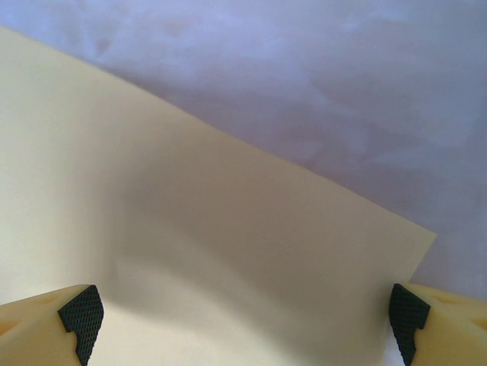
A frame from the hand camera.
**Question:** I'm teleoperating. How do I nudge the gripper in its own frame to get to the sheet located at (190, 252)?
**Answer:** Left 1.8 centimeters / up 0.9 centimeters / forward 1.2 centimeters.

